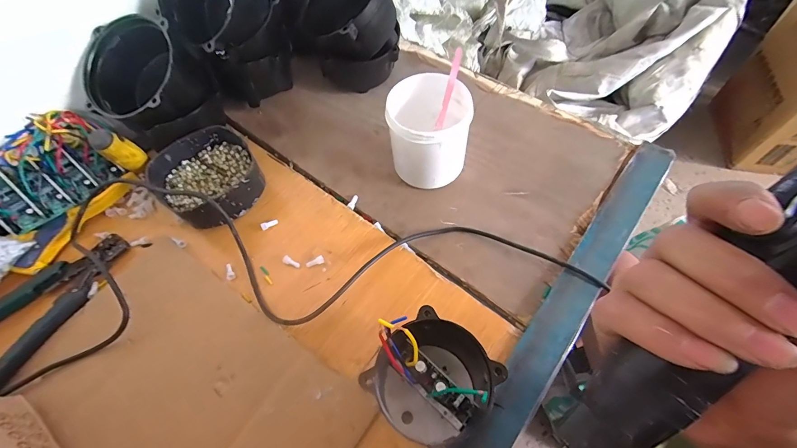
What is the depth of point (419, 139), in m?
0.380
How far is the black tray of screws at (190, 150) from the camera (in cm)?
44.7
